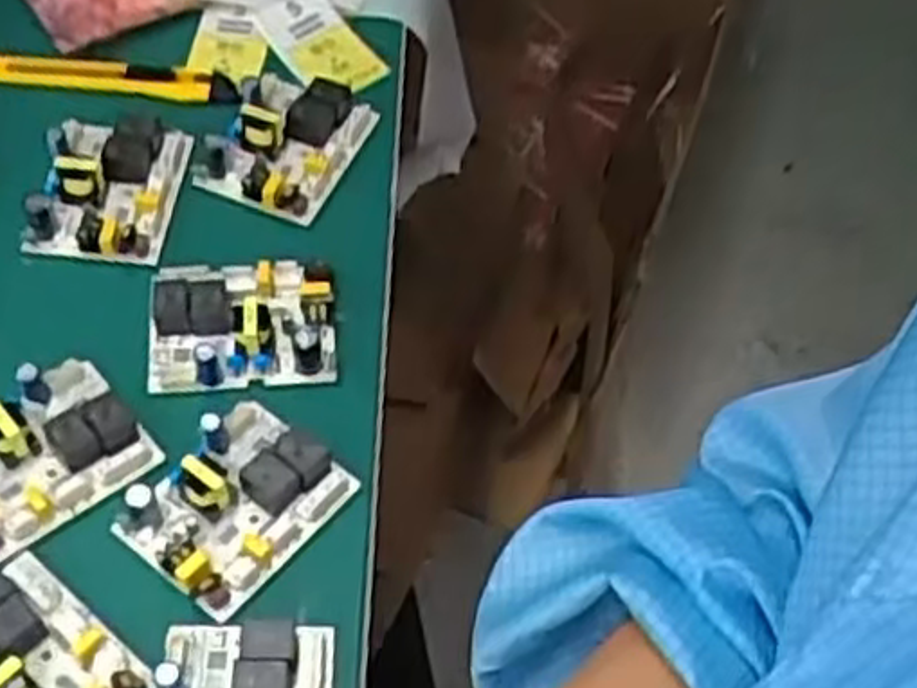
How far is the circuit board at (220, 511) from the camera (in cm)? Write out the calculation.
Edges: (164, 578), (308, 434)
True size ≈ 8.0 cm
Apparent size = sqrt((308 - 164)^2 + (578 - 434)^2) = 204 px
Focal length ≈ 1240 px
Depth = focal length * true size / apparent size = 1240 * 8.0 / 204 = 48.6 cm
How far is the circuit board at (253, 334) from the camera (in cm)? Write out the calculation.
Edges: (149, 331), (336, 318)
True size ≈ 8.1 cm
Apparent size = sqrt((336 - 149)^2 + (331 - 318)^2) = 187 px
Depth = focal length * true size / apparent size = 1240 * 8.1 / 187 = 53.7 cm
